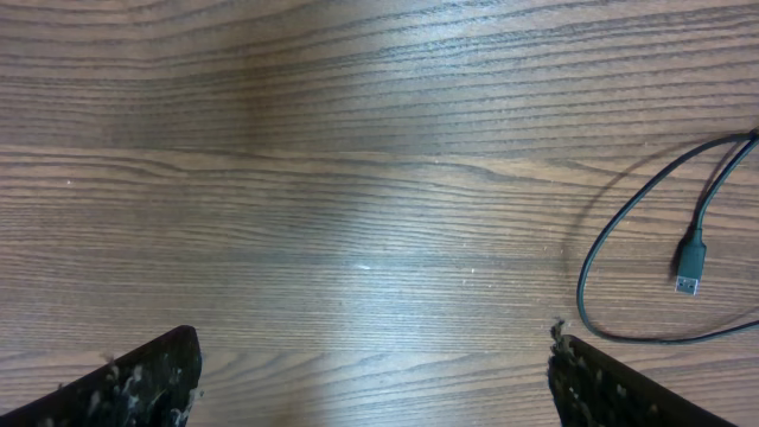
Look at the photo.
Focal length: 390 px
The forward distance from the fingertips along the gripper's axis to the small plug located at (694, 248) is 0.162m.
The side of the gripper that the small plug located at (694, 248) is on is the right.
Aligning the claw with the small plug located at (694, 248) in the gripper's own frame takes 0.223m to the right and 0.069m down.
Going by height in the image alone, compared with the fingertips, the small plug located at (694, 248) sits higher.
